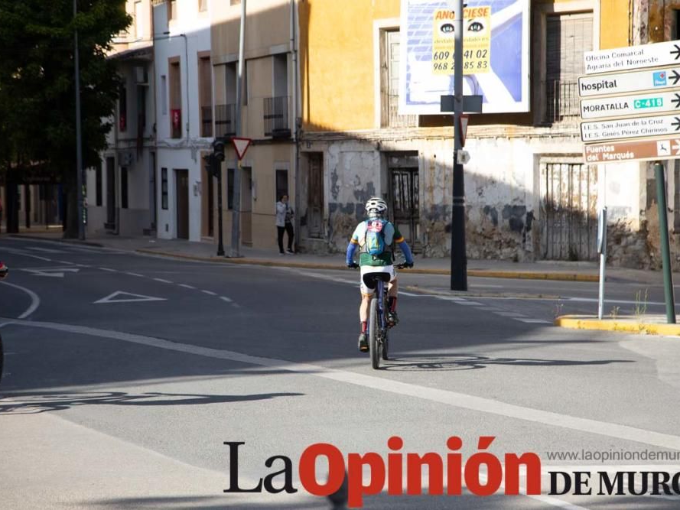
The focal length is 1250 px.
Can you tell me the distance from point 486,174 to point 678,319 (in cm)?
1523

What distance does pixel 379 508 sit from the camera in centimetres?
687

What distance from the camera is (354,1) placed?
34.5 metres

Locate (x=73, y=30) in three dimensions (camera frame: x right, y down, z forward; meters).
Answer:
(-9.70, -8.18, 45.41)

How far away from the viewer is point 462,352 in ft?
45.1

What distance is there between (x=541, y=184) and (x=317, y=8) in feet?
31.6

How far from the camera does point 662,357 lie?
13.3 m

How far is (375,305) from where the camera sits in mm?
12412

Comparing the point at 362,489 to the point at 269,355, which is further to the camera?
the point at 269,355

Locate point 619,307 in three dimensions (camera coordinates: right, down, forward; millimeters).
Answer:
(4235, 801, 18895)

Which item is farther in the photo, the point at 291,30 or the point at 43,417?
the point at 291,30

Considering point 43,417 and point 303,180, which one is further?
point 303,180

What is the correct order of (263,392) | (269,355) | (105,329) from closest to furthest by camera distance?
(263,392)
(269,355)
(105,329)

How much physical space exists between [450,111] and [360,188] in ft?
38.1

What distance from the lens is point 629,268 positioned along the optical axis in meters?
27.8

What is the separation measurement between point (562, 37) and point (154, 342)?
17.5 metres

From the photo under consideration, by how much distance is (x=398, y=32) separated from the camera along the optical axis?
3349cm

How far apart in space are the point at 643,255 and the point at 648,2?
558 cm

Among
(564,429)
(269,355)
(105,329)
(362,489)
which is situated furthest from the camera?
(105,329)

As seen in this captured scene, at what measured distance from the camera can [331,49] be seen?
117 ft

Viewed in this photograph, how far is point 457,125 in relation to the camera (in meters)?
21.9

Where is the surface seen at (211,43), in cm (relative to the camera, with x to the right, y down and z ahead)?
(-448, -737, 4356)

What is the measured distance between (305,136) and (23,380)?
82.5 ft
